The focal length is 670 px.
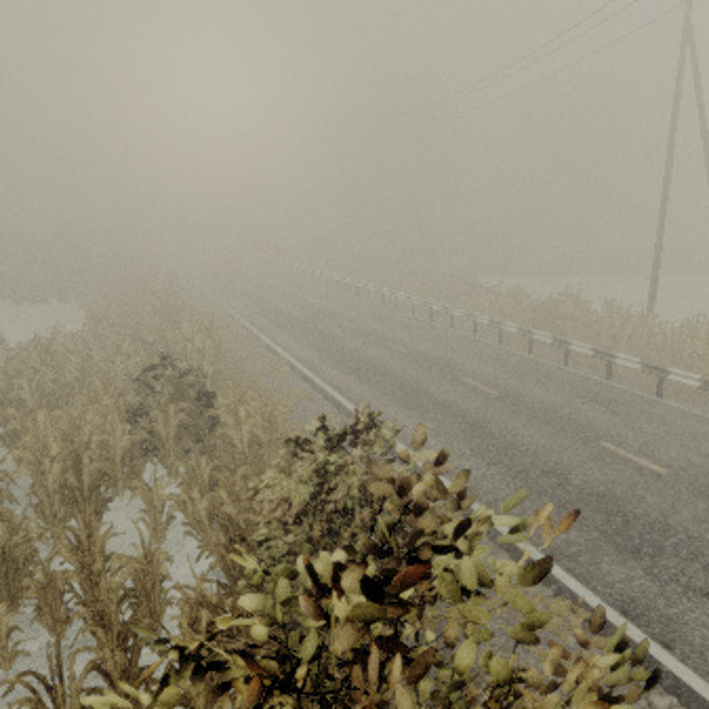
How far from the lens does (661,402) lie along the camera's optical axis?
637 inches

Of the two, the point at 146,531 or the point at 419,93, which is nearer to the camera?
the point at 146,531

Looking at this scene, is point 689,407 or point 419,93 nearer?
point 689,407

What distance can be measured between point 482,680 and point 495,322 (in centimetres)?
1841

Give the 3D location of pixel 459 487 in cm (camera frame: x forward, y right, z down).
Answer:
(384, 62, 79)

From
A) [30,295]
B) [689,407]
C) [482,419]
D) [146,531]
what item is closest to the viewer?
[146,531]

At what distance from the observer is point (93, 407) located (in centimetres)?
1392

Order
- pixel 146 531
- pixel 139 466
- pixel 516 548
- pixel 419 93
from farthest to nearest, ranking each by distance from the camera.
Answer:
1. pixel 419 93
2. pixel 139 466
3. pixel 146 531
4. pixel 516 548

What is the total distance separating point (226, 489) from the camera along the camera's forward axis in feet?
30.8

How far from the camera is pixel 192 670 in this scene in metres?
3.71

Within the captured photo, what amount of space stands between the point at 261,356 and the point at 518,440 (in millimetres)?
12198

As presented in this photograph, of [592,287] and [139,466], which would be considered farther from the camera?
[592,287]

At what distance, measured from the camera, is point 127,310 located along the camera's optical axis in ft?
105

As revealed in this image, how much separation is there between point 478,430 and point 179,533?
21.5 feet

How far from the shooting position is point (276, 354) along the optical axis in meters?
23.6

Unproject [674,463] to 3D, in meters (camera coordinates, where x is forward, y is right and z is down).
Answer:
(11.98, 5.90, 2.05)

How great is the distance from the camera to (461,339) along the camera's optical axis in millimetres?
24603

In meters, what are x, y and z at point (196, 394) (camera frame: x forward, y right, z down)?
(13.91, -3.19, 0.89)
